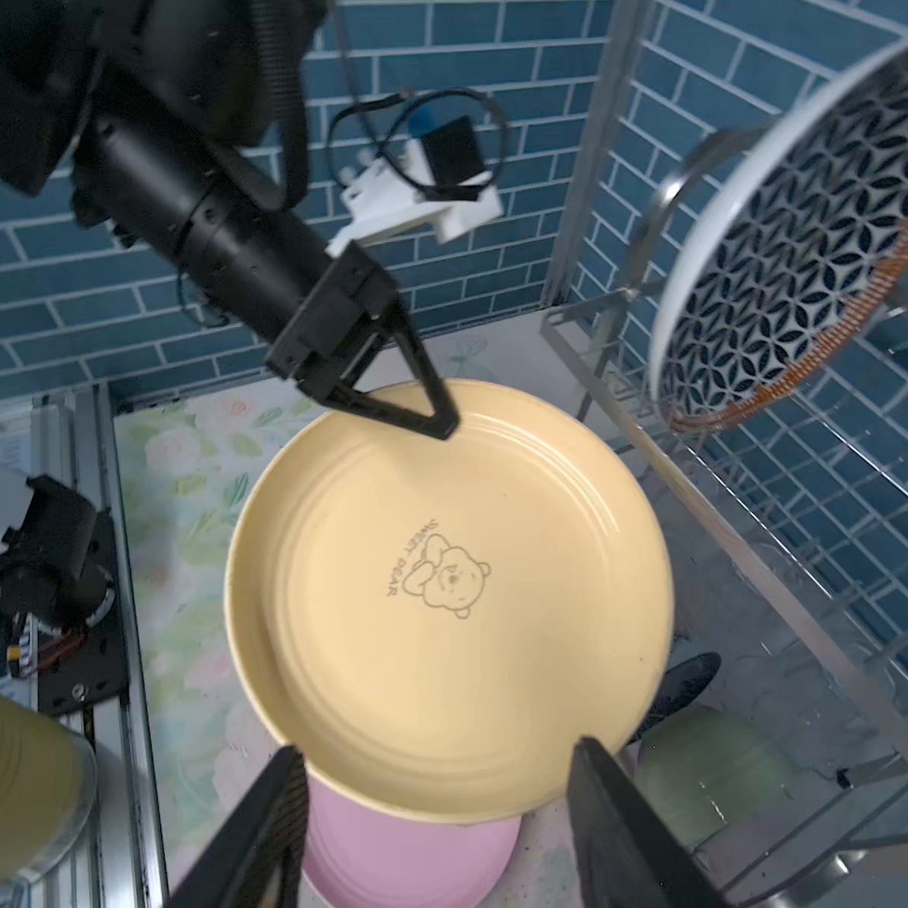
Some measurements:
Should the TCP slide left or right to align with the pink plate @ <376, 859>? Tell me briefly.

I'm going with left.

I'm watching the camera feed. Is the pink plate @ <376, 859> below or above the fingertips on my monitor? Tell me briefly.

In the frame, the pink plate @ <376, 859> is below the fingertips.

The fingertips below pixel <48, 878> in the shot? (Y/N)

N.

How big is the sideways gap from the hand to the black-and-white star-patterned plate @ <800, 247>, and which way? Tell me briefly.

That's 23.1 centimetres to the right.

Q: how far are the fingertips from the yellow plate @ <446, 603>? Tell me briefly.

Roughly 15.1 centimetres.

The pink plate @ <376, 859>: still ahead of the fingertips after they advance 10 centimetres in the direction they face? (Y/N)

Y

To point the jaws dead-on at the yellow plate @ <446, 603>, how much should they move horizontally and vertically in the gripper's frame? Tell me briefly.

Move 1.0 centimetres to the right and 7.4 centimetres down.

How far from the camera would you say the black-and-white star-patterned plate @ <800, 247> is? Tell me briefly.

31.6 centimetres from the camera.

